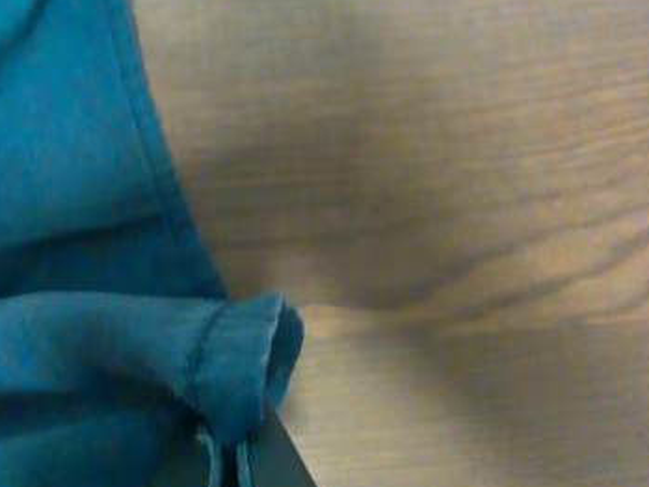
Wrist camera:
Quick one: depth of point column 138, row 149? (Unit: metres) About 0.284 m.
Please tell me the depth of point column 356, row 365 as seen from the camera. (Unit: metres) Roughly 0.289 m from the viewpoint.
depth from camera for point column 324, row 0
(Unit: metres) 0.329 m from the camera.
the depth at point column 313, row 155? (Unit: metres) Somewhere near 0.307 m.
Compute the depth of point column 406, row 393 in camera coordinates. (Unit: metres) Its depth is about 0.291 m.
